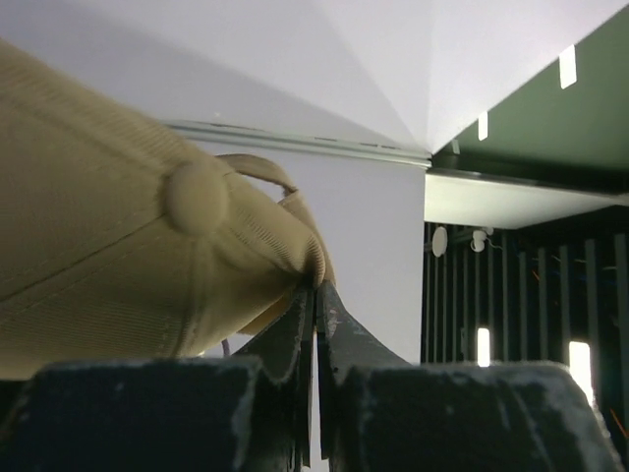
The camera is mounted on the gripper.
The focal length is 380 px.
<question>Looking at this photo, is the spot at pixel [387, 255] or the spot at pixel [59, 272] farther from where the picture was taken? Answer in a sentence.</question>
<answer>Of the spot at pixel [387, 255] and the spot at pixel [59, 272], the more distant from the viewpoint is the spot at pixel [387, 255].</answer>
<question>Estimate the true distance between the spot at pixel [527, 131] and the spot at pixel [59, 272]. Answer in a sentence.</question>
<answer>The spot at pixel [527, 131] and the spot at pixel [59, 272] sit about 49.2 inches from each other.</answer>
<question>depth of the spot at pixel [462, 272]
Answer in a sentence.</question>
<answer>The camera is separated from the spot at pixel [462, 272] by 109.7 inches.</answer>
